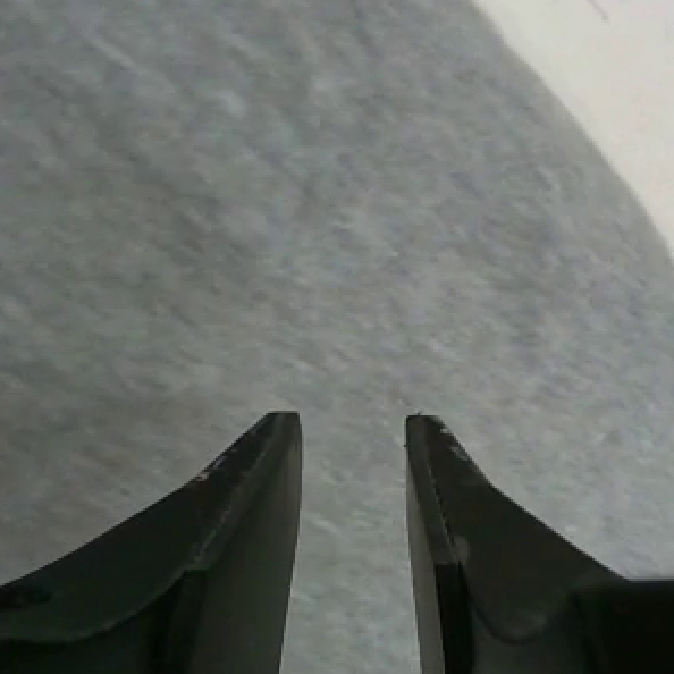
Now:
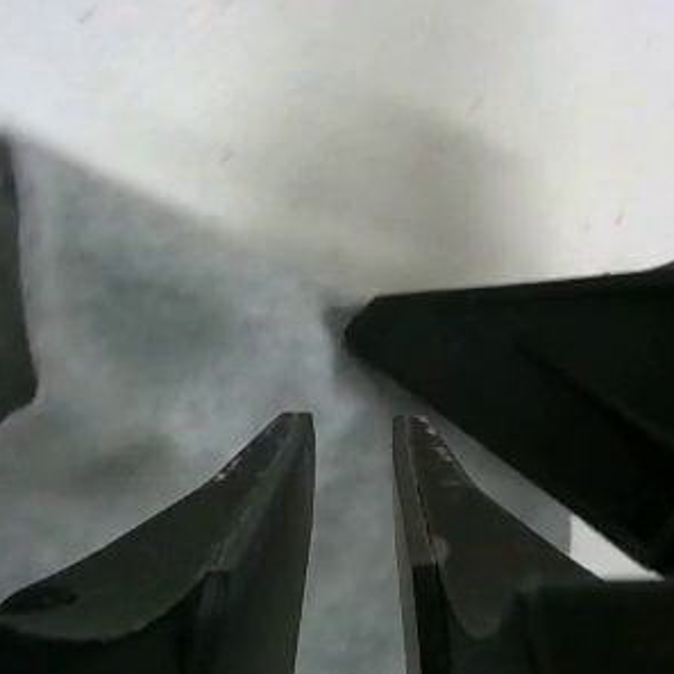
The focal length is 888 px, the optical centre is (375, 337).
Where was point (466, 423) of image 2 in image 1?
moved
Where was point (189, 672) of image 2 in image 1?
on the gripper
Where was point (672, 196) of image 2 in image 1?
out of view
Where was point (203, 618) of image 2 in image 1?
on the gripper
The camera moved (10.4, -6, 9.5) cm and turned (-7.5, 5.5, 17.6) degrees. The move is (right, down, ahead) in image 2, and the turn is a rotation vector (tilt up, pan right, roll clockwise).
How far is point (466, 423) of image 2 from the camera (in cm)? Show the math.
Match in image 1: it moved, so can't triangulate
Estimated depth ≈ 19.1 cm
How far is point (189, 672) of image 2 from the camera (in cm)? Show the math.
Match in image 1: it moves with the camera, so can't triangulate
Estimated depth ≈ 8.2 cm
